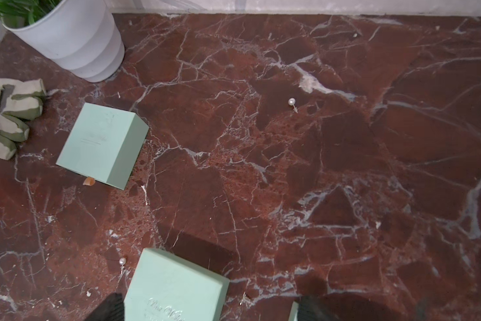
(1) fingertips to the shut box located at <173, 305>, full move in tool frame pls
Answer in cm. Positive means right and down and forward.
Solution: -3.4, 10.7, 7.3
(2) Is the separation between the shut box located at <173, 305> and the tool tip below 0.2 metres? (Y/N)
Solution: Y
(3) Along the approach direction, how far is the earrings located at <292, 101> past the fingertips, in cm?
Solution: 21.4
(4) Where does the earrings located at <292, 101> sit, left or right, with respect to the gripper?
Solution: right
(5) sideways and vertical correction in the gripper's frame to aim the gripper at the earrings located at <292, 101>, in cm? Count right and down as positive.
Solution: 9.9, -4.5
